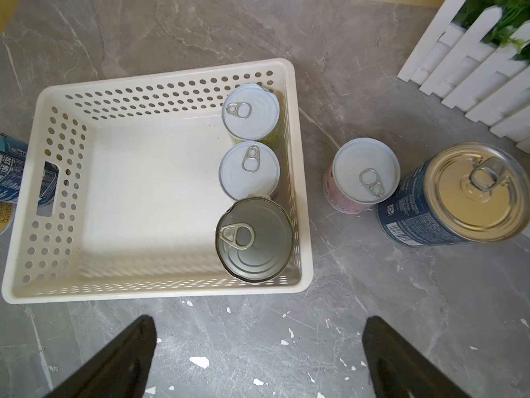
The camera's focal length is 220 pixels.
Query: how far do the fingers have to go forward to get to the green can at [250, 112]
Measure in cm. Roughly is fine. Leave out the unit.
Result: 24
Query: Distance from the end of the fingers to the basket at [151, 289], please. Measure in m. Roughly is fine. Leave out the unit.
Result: 0.18
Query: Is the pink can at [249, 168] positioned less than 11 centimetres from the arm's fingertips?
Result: Nope.
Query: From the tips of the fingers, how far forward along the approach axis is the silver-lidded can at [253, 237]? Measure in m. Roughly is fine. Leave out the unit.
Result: 0.11
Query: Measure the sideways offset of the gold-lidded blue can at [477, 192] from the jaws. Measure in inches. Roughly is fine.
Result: right by 8
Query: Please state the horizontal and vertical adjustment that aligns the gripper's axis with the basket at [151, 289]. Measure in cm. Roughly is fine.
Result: left by 11 and down by 10
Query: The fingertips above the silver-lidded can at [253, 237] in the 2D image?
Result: Nope.
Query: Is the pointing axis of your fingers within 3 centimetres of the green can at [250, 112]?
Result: Nope.
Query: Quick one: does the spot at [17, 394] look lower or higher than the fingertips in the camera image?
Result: Lower.
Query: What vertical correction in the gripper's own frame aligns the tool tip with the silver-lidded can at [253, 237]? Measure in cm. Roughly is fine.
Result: down by 3
